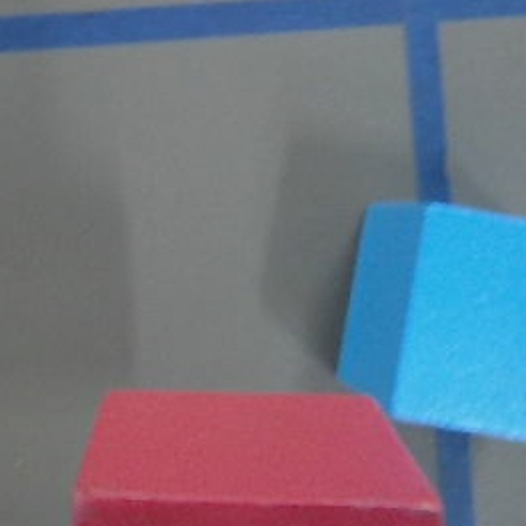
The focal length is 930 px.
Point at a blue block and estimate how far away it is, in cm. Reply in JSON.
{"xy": [475, 333], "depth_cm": 21.7}
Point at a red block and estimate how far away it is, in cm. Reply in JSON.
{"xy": [251, 523], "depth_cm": 12.6}
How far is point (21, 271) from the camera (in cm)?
25.8
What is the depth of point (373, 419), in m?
0.156
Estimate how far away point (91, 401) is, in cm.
25.9
